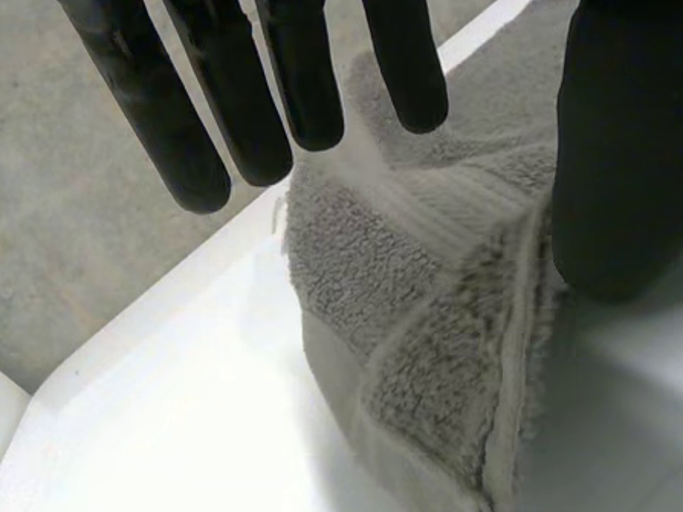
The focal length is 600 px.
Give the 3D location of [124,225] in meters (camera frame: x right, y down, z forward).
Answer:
(-0.214, -0.031, 0.608)

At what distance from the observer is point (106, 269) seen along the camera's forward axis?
614mm

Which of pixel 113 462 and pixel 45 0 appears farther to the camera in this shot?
pixel 45 0

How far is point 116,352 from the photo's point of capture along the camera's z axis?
0.531 metres

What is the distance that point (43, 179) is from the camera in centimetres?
57.9

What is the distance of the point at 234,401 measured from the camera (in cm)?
33.2

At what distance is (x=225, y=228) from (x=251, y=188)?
50mm

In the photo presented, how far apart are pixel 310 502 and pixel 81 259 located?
45.6 centimetres

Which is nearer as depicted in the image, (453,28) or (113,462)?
(113,462)

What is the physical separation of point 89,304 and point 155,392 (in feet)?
0.823

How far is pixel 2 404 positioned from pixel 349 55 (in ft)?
1.533

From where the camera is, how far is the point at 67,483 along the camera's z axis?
14.88 inches

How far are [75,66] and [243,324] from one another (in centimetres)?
32.4

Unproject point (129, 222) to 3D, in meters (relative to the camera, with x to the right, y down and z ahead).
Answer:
(-0.210, -0.034, 0.609)

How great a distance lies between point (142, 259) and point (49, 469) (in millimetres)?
250

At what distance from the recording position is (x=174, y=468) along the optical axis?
0.313 metres

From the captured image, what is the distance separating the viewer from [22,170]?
572 mm

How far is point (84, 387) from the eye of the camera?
51.2 centimetres

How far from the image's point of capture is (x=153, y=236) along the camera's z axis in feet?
2.029

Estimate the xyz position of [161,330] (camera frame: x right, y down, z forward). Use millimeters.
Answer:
(-147, 61, 503)
